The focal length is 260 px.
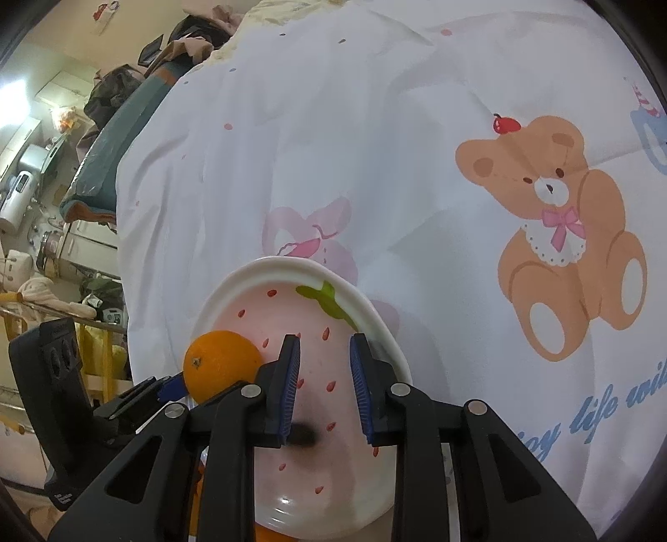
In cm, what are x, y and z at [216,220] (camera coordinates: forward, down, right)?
(21.8, -5.2, -9.7)

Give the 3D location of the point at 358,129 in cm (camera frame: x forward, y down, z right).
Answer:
(17.1, -11.2, 2.7)

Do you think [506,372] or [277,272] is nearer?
[506,372]

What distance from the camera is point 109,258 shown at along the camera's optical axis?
1.719 meters

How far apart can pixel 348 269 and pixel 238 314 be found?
9.7 cm

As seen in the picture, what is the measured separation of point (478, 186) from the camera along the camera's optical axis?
11.2cm

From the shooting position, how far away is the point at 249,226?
0.717 feet

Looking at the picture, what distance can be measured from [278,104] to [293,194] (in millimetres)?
137

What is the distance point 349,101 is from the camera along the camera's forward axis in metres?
0.183

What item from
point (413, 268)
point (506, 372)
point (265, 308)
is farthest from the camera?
point (265, 308)

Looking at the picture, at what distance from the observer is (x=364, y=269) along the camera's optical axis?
0.483 ft

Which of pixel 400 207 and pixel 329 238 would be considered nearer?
pixel 400 207

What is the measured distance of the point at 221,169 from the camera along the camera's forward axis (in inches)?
8.93

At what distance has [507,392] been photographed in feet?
0.276

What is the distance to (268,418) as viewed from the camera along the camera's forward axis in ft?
0.223

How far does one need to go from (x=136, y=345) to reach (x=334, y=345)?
273mm

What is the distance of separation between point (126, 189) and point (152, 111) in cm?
26.0

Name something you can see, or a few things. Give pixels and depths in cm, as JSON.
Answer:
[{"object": "small dark fruit", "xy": [304, 435], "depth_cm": 15.0}]
